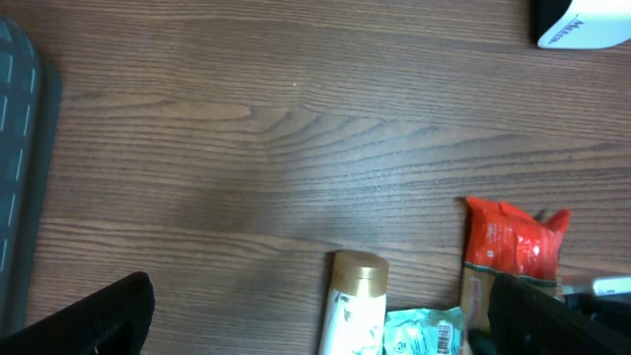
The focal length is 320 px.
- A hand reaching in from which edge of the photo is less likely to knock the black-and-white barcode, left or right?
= left
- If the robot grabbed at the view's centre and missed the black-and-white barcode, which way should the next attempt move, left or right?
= right
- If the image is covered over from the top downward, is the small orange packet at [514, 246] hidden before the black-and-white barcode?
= yes
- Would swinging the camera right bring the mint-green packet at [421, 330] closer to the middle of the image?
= yes
